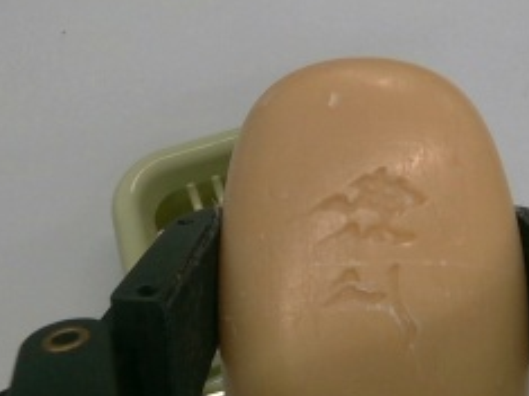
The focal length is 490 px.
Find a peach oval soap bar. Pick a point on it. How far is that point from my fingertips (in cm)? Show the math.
Where the fingertips would meet: pixel (357, 246), depth ≈ 11.4 cm
Peach oval soap bar: pixel (377, 329), depth ≈ 7.3 cm
Forward = object depth - fingertip depth = 7.3 - 11.4 = -4.1 cm
Right of the fingertips ≈ 0.0 cm
Down from the fingertips ≈ 1.0 cm
Straight-line distance = √(forward² + right² + down²) = √((-4.1)² + 0.0² + 1.0²) = 4.2 cm
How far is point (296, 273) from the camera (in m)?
0.077
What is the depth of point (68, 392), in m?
0.056
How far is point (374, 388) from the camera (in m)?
0.072
